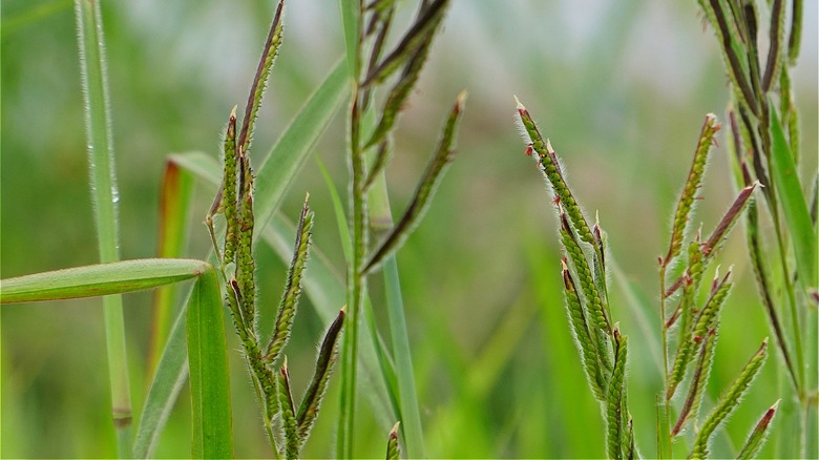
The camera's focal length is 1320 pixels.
What's the spatial distance between the grass blade at pixel (313, 281) and the spot at pixel (374, 375)?
1: 10.0 cm
2: 4.9 cm
3: 20.5 cm
2
Going by depth from the camera, is the grass blade at pixel (313, 281) the nearer one relative to the spot at pixel (207, 353)?
1: No
2: Yes
1
Tell me the distance from the camera to the narrow leaf blade at pixel (794, 204).
1: 36.2 cm
2: 23.2 cm
3: 14.8 cm
1
Estimate the camera's range to the green grass blade at pixel (397, 329).
1: 80.6 cm
2: 35.4 cm
3: 53.4 cm
4: 23.4 cm
2
Guess how far the spot at pixel (597, 305) is from the lens.
1: 28.1 cm
2: 56.8 cm
1
If I drew a straight line from the narrow leaf blade at pixel (794, 204) to the green grass blade at pixel (397, 329), how long would it be?
1: 11.4 cm
2: 23.5 cm
1
How far does the spot at pixel (736, 39) sit from the spot at pixel (597, 305)?
1: 5.0 cm
2: 10.2 cm
2
